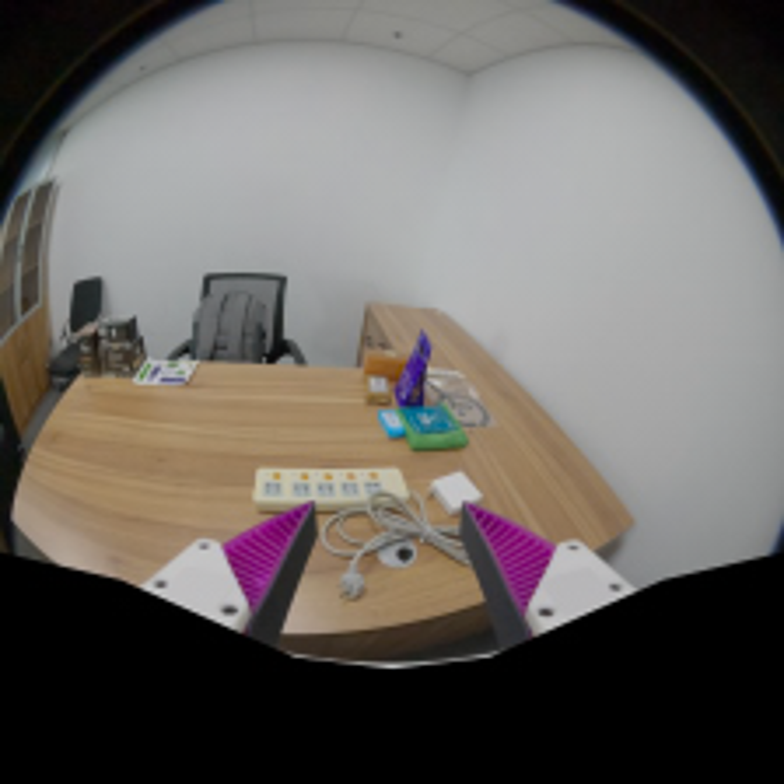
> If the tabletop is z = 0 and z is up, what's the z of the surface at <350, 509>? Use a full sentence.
The surface at <350, 509> is 16 mm above the tabletop.
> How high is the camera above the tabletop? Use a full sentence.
The lens's height over the tabletop is 447 mm.
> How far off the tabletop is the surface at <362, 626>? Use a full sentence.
The surface at <362, 626> is 0 mm above the tabletop.
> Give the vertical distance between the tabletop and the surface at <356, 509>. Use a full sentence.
Measured up from the tabletop, the surface at <356, 509> is at 17 mm.
